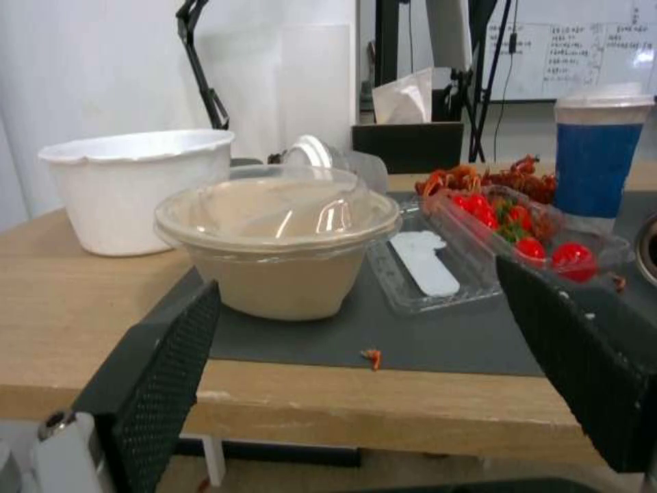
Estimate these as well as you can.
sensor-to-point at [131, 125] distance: 33.1 inches.
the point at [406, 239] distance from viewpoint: 14.8 inches.
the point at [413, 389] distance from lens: 7.9 inches.
